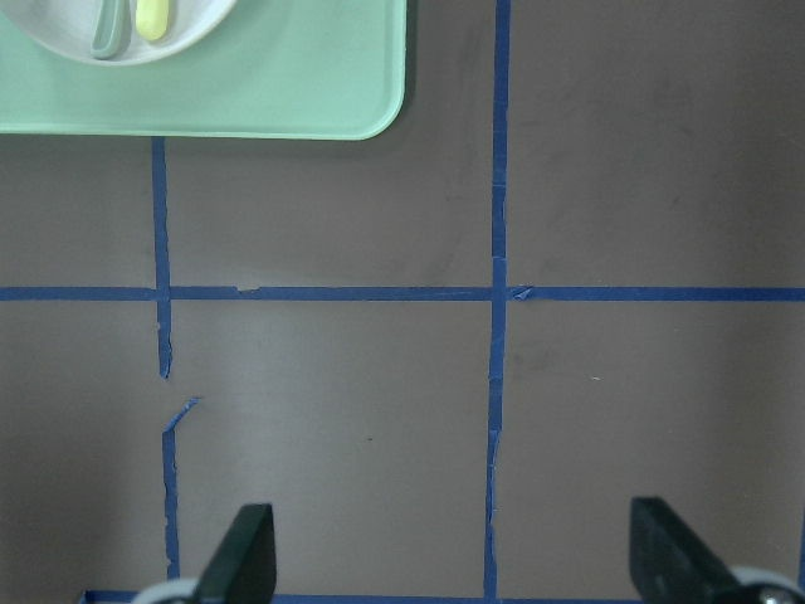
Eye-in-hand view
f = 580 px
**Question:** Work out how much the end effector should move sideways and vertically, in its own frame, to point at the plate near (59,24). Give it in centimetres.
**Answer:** Left: 25 cm, up: 23 cm.

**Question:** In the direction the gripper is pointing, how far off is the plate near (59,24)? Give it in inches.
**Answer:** 10 in.

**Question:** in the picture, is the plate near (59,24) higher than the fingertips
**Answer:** Yes.

